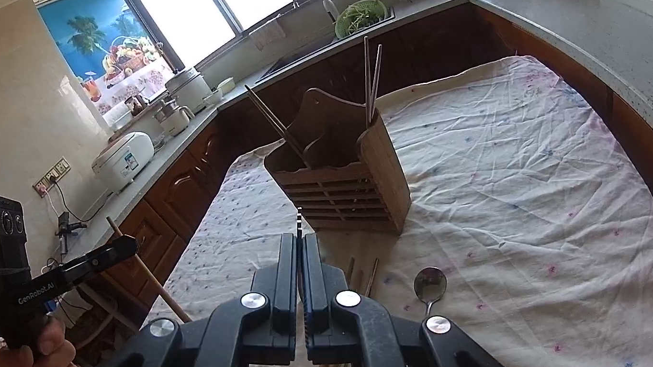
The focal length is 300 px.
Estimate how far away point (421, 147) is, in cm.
45.0
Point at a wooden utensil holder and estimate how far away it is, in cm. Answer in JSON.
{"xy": [353, 185], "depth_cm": 32.5}
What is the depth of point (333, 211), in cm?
37.8
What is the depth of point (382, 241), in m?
0.348
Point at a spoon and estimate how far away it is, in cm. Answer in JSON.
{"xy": [430, 283], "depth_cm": 24.9}
